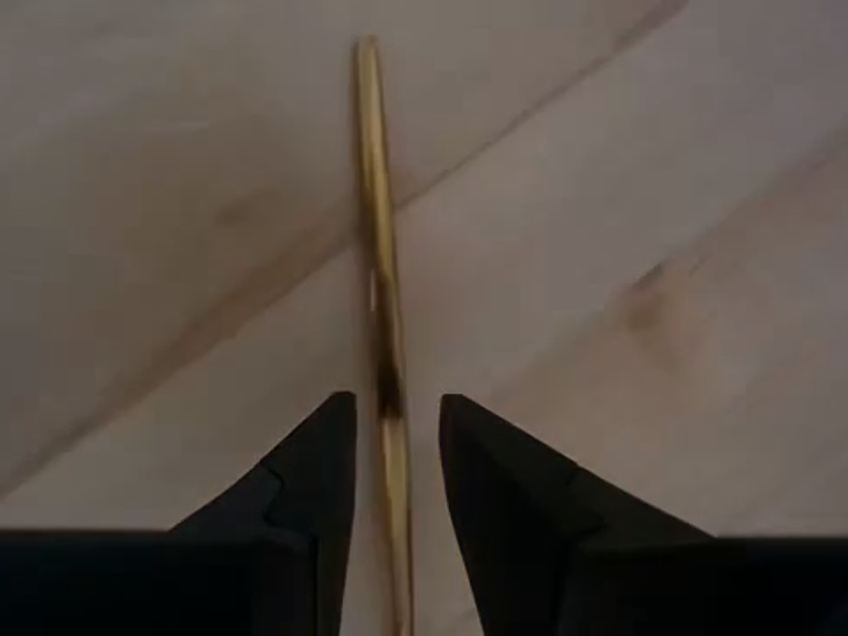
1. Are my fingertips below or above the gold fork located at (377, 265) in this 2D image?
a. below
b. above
a. below
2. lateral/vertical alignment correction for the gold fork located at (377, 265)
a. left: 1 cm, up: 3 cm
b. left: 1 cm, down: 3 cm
a. left: 1 cm, up: 3 cm
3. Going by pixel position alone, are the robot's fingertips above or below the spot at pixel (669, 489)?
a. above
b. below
a. above
